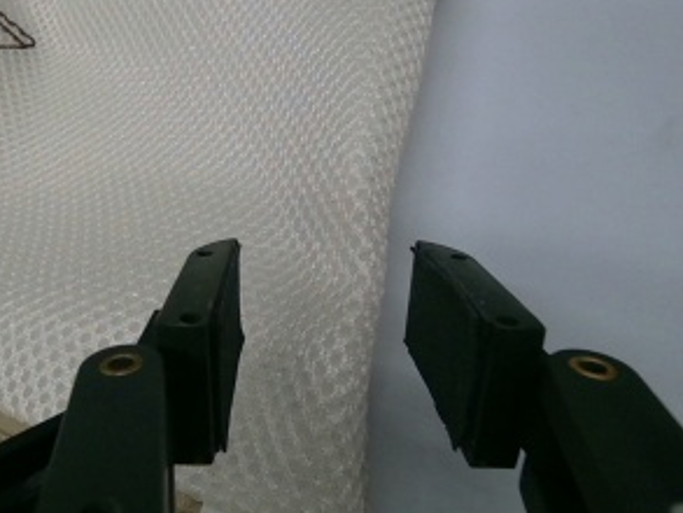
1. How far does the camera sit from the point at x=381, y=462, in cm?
12.7 centimeters
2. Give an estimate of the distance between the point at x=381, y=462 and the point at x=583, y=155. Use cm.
11.1 centimeters
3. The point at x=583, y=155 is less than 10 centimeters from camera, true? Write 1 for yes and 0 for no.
0
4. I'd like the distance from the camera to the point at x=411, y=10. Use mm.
180 millimeters
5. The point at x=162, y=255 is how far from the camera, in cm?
15.3 centimeters
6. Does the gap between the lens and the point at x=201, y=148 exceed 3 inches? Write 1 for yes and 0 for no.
1
